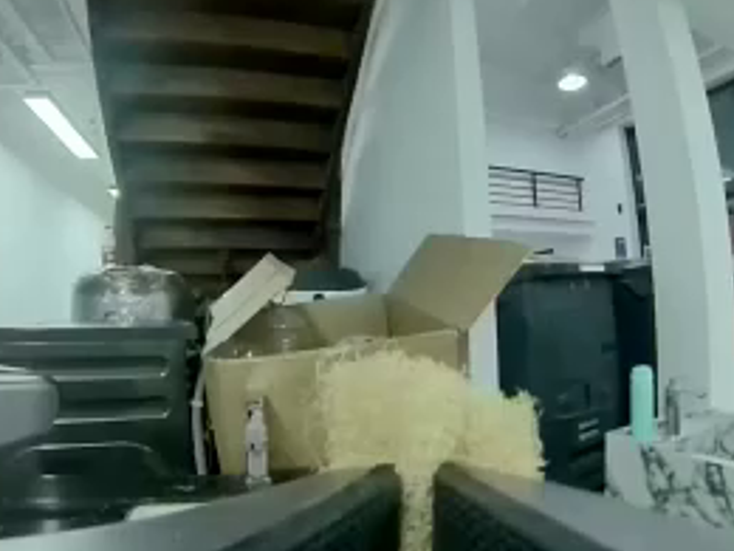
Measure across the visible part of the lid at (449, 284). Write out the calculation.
Real size ≈ 26.0 cm
Edge pixels: (429, 314), (483, 238)
Size in the image = √((483 − 429)² + (314 − 238)²) = 93 px
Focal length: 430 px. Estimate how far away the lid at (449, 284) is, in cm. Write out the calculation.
Depth = focal length × real size / size in the image = 430 × 26.0 / 93 = 120.2 cm
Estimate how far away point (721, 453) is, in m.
1.181
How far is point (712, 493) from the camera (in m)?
0.875
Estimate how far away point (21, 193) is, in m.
2.556
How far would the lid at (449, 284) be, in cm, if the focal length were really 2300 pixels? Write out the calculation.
Depth = focal length × real size / size in the image = 2300 × 26.0 / 93 = 643.0 cm
